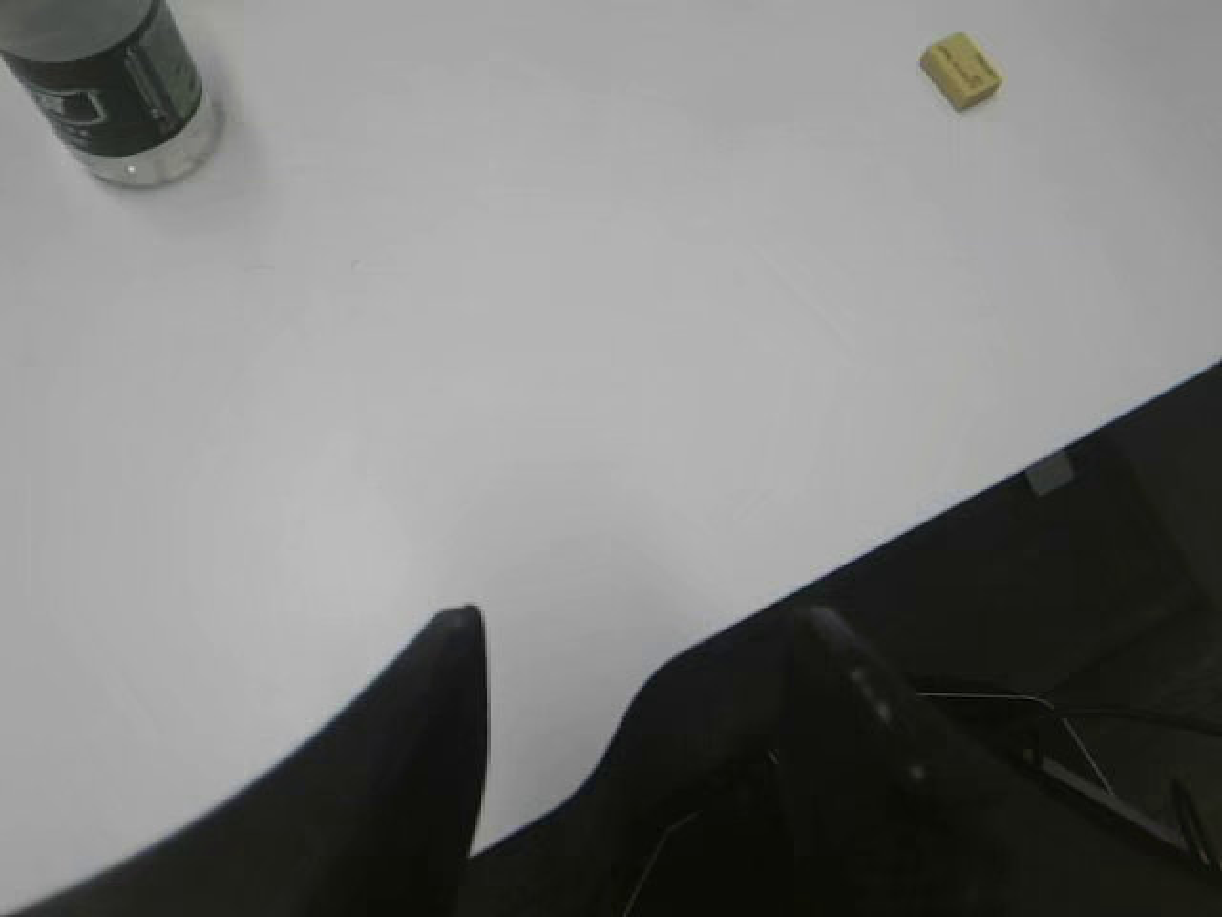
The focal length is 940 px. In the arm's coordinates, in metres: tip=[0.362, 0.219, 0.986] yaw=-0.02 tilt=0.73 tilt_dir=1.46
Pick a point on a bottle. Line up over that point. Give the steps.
Bottle: at (107, 71)
Spot straight below the gripper: (565, 747)
Gap right in the image ≈ -0.163 m
Gap up in the image ≈ 0.212 m
Image right, in the arm's axes = (cos(yaw), sin(yaw)) = (cos(-0.02), sin(-0.02)) = (1.000, -0.020)
Image up, in the arm's axes = (-sin(yaw), cos(yaw)) = (0.020, 1.000)
Move = gap right × image right + gap up × image up = -0.163 × (1.000, -0.020) + 0.212 × (0.020, 1.000) = (-0.159, 0.215) m
Target = tip + move = (0.362, 0.219) + (-0.159, 0.215) = (0.203, 0.434) m
Length of the move = √((-0.159)² + 0.215²) = 0.267 m
Already lined up (within 0.02 m)? 0.267 ≥ 0.02, so no
